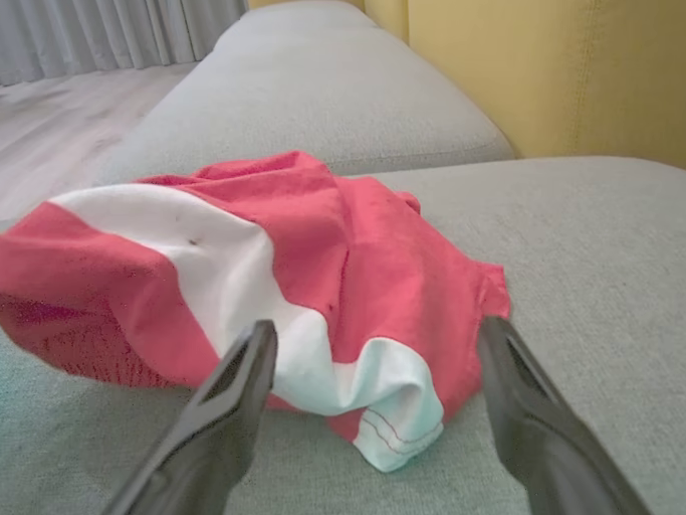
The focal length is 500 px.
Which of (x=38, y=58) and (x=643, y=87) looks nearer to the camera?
(x=643, y=87)

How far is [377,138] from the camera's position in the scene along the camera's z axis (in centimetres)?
62.0

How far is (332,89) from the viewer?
770mm

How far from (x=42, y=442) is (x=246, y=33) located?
1.559 meters

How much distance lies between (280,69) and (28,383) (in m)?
0.788

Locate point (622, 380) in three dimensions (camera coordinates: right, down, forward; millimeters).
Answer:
(122, 54, 206)

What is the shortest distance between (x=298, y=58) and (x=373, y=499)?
94.9 cm

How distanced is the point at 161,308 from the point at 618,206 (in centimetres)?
32.1

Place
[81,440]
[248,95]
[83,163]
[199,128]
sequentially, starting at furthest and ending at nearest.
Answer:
1. [83,163]
2. [248,95]
3. [199,128]
4. [81,440]

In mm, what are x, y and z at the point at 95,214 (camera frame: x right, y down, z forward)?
(-86, -15, 177)

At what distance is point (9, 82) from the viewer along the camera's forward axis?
3.485m

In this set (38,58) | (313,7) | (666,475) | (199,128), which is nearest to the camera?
(666,475)

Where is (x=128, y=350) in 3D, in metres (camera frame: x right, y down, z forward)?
(-0.080, 0.035, 0.185)

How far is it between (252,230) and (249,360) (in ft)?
0.329

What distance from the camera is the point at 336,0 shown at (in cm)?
234.4

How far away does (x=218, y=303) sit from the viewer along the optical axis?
0.179 metres

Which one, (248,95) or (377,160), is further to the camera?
(248,95)

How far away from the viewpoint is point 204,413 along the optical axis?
0.263 feet

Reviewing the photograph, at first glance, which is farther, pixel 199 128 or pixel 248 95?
pixel 248 95

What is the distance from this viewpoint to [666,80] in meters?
0.521

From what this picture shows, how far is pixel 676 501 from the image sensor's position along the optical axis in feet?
0.523

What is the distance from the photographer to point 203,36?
11.328 feet

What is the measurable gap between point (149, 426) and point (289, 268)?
90 mm
